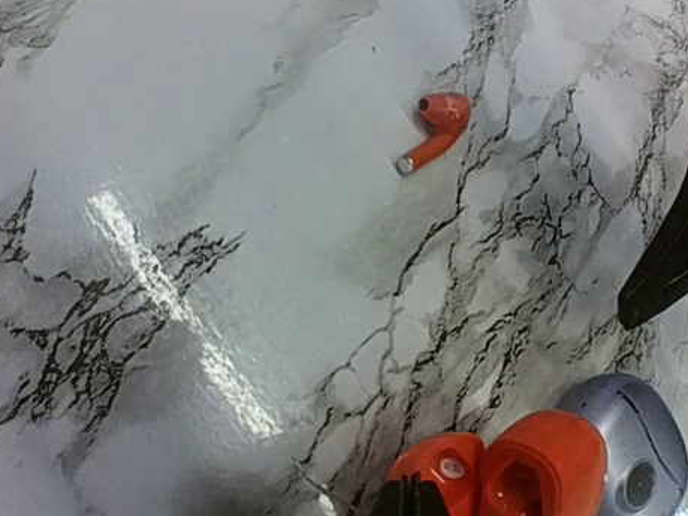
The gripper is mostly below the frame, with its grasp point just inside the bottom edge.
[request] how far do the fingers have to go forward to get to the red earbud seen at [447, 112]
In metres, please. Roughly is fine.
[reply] 0.09
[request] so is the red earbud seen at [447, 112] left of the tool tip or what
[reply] No
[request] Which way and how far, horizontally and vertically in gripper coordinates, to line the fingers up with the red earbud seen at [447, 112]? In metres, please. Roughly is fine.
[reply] right by 0.01 / up by 0.06
